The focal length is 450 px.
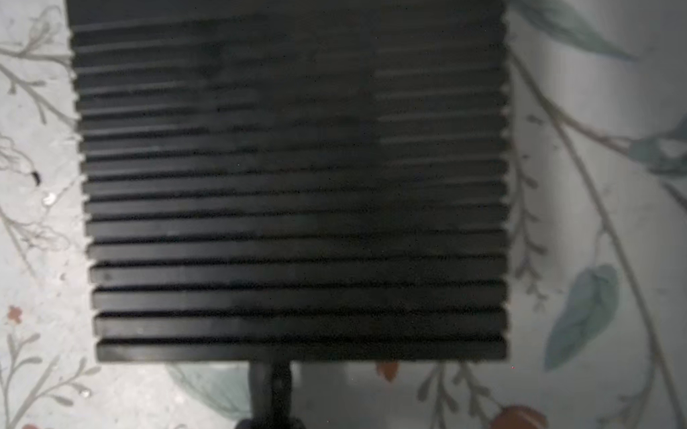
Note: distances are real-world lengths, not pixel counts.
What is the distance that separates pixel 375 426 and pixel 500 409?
0.027 metres

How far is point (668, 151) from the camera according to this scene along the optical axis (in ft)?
0.321

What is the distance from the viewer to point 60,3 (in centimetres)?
8.5

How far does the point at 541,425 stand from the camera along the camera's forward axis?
0.107 meters

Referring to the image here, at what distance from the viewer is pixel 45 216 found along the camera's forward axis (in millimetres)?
93

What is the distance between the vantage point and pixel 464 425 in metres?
0.106

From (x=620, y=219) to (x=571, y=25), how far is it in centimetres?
3.7

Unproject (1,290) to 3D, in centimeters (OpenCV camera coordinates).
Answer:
(-8.0, 1.7, 9.5)

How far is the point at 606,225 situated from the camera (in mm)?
100

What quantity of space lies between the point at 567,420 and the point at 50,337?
0.379 ft

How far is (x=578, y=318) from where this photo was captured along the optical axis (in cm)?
10.3

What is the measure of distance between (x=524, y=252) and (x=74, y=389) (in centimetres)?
10.4

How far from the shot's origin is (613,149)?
9.7 cm

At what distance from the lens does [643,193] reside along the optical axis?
0.099 metres

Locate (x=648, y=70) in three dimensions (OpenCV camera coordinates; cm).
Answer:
(5.6, -2.6, 9.5)

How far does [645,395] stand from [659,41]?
6.7 centimetres

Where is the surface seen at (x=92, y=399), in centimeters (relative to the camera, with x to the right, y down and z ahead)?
(-6.0, 4.1, 10.1)
